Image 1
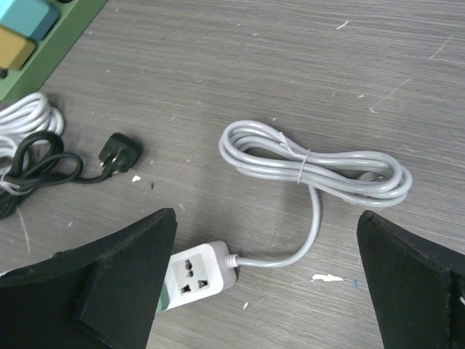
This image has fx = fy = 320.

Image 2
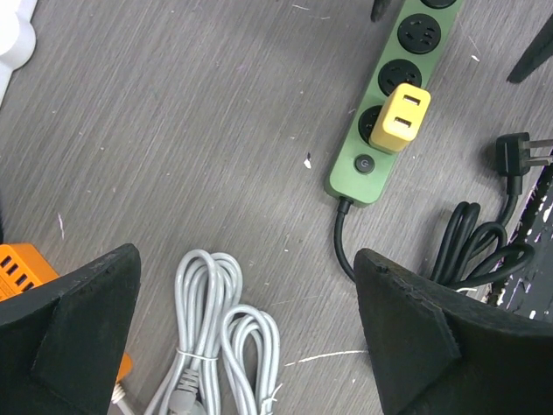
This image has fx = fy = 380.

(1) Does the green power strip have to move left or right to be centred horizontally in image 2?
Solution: Left
